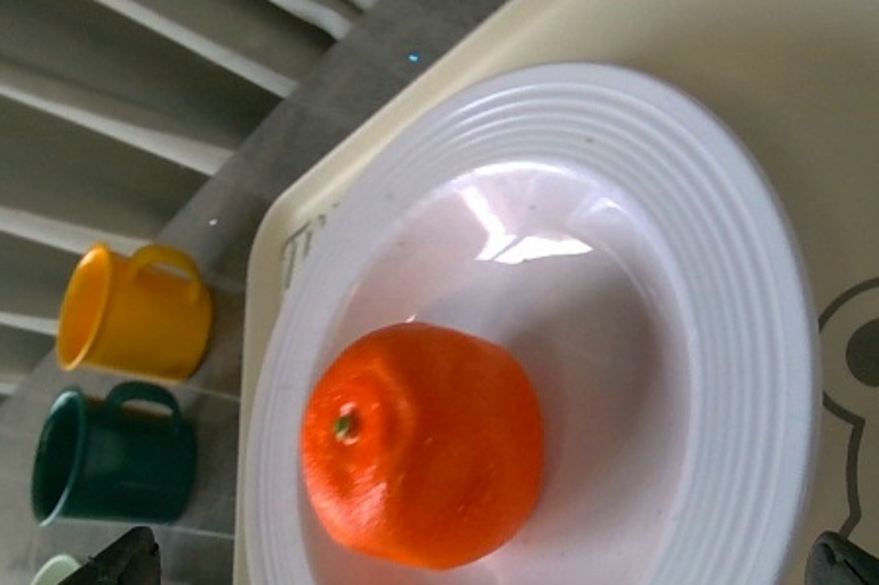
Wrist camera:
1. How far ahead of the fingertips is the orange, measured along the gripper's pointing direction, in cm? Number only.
9.8
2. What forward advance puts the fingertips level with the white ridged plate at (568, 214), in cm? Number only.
16.1
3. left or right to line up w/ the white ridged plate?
right
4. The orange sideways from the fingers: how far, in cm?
0.8 to the left
